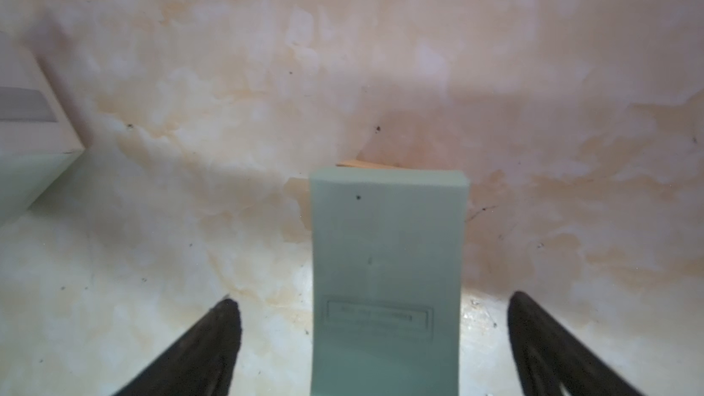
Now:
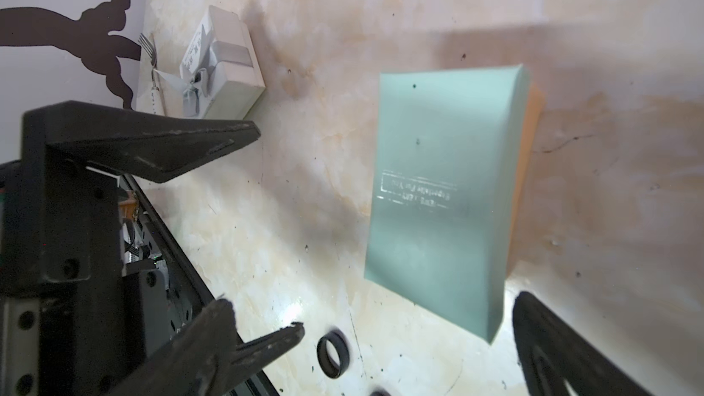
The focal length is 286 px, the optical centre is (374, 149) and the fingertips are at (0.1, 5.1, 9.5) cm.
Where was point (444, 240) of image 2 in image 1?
[412, 367]
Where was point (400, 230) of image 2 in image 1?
[357, 363]
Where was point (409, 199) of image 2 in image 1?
[365, 326]
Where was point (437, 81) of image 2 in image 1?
[385, 192]
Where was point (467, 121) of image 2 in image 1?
[425, 237]
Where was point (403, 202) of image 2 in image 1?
[357, 330]
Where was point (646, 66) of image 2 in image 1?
[527, 150]
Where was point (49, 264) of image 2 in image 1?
out of view
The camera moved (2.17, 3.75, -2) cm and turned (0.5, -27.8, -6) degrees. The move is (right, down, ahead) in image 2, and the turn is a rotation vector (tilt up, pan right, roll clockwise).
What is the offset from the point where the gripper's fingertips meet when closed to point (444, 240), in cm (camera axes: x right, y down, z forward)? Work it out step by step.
Match in image 1: (412, 367)
Lens distortion: small
Without the rotation = (412, 367) rotated by (-0.5, 27.8, 6) degrees = (546, 424)
Disparity in y = 424 - 240 = 184 px
Pixels from centre = 424 - 149 = 275 px
Depth = (focal length * move down - pixels from centre * move ahead) / disparity = (286 * 3.75 - 275 * (-2)) / 184 = (1072.5 - (-550)) / 184 = 1622.5 / 184 = 8.8 cm
Right of the camera ~ 2.2 cm
Down from the camera ~ 2.6 cm
From the fingertips = (right, down, depth) - fingertips = (2.2, 2.6, 8.8) - (0.1, 5.1, 9.5) = (2.1, -2.5, -0.7) cm
Between the fingers? no
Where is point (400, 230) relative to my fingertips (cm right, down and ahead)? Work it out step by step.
Match in image 1: (357, 363)
Lens distortion: small
Without the rotation = (357, 363) rotated by (-0.5, 27.8, 6) degrees = (478, 388)
Disparity in y = 388 - 230 = 158 px
Pixels from centre = 388 - 149 = 239 px
Depth = (focal length * move down - pixels from centre * move ahead) / disparity = (286 * 3.75 - 239 * (-2)) / 158 = (1072.5 - (-478)) / 158 = 1550.5 / 158 = 9.8 cm
Right of the camera ~ 0.9 cm
Down from the camera ~ 2.6 cm
From the fingertips = (right, down, depth) - fingertips = (0.9, 2.6, 9.8) - (0.1, 5.1, 9.5) = (0.8, -2.5, 0.3) cm
Between the fingers? no
